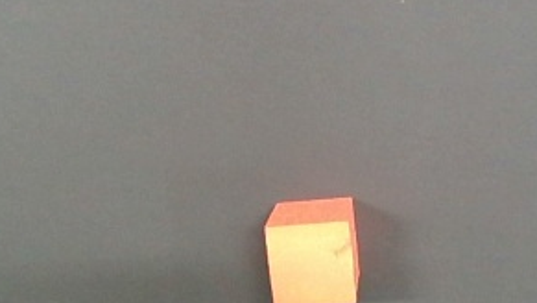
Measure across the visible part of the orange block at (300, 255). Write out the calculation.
True size ≈ 6.7 cm
Opposite edges: (266, 258), (359, 250)
Apparent size = sqrt((359 - 266)^2 + (258 - 250)^2) = 93 px
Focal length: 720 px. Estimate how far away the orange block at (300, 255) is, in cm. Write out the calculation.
Depth = focal length * true size / apparent size = 720 * 6.7 / 93 = 51.9 cm
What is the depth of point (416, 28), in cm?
53.7
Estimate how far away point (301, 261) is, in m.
0.508
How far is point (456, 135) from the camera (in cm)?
54.6
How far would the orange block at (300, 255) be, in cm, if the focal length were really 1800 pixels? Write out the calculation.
Depth = focal length * true size / apparent size = 1800 * 6.7 / 93 = 129.7 cm
